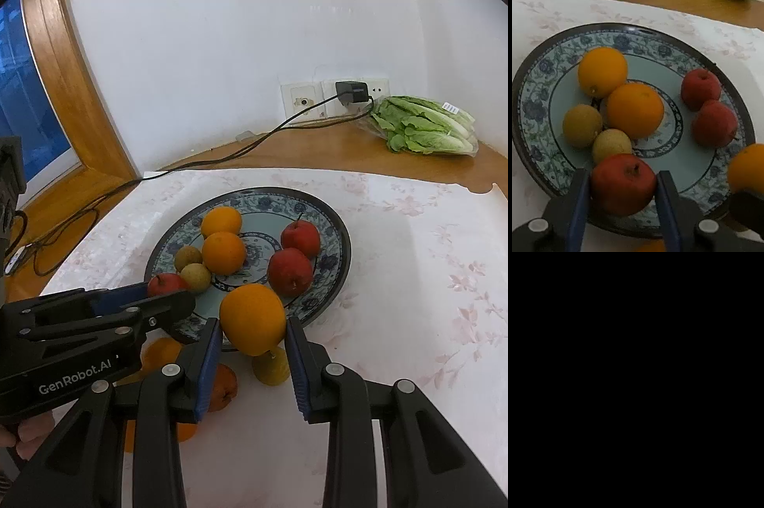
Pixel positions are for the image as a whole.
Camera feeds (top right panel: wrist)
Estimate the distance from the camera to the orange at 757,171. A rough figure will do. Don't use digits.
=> eleven centimetres
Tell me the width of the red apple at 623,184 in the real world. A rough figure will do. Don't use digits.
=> three centimetres
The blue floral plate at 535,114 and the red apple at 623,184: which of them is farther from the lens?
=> the blue floral plate
